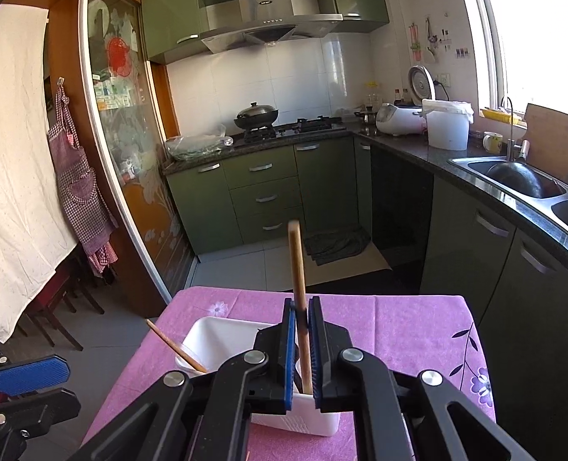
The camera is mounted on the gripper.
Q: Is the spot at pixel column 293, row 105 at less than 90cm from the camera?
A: Nope.
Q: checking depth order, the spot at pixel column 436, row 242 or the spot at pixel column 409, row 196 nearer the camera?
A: The spot at pixel column 436, row 242.
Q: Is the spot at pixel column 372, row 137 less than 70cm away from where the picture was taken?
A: Nope.
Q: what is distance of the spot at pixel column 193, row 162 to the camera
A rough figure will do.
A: 156cm.
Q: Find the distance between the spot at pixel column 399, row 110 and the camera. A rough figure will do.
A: 112cm.
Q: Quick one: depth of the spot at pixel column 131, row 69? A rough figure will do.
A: 117cm.
